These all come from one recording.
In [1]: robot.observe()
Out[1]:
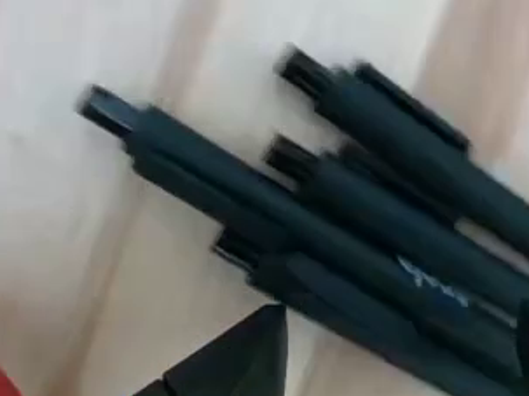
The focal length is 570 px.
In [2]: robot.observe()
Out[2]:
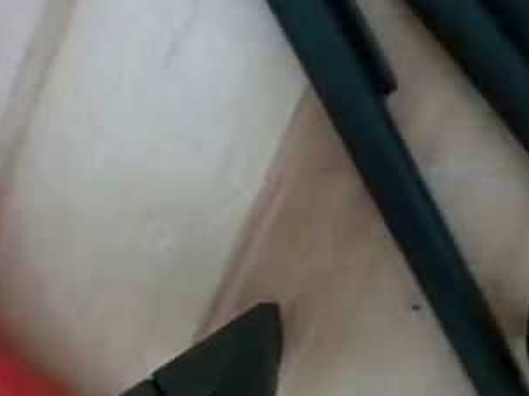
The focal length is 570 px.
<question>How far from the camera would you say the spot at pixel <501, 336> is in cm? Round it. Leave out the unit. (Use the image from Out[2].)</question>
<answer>9</answer>
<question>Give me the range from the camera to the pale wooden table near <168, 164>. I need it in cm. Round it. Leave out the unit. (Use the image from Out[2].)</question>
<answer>10</answer>
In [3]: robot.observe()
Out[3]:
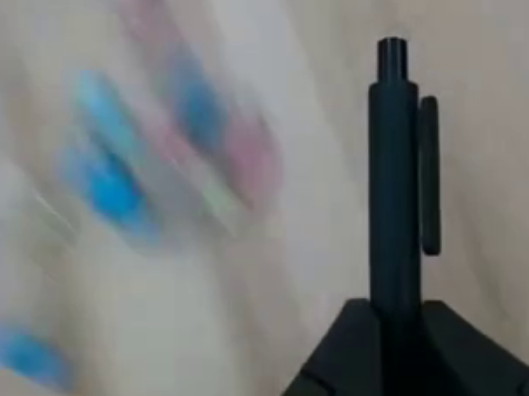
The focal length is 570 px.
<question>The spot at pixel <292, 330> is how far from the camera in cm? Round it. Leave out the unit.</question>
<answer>15</answer>
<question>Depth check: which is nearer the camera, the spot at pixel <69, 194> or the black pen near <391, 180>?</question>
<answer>black pen near <391, 180></answer>
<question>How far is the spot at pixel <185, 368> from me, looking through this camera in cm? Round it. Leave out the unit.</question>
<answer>15</answer>
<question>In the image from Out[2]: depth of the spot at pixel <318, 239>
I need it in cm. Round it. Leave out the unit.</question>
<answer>10</answer>
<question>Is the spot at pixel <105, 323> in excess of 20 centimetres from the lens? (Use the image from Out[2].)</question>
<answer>No.</answer>
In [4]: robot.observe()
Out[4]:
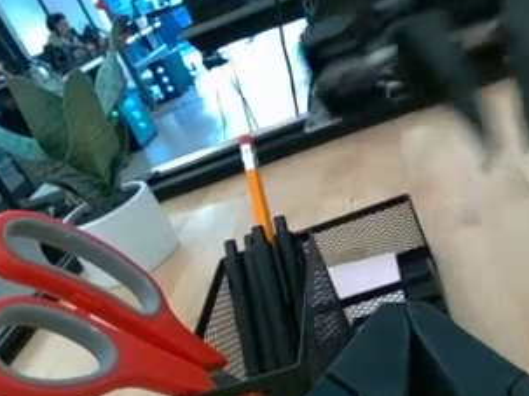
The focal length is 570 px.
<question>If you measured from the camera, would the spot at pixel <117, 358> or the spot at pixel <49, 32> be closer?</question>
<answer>spot at pixel <117, 358></answer>
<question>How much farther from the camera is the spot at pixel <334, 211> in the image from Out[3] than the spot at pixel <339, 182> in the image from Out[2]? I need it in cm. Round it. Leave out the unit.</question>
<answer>6</answer>
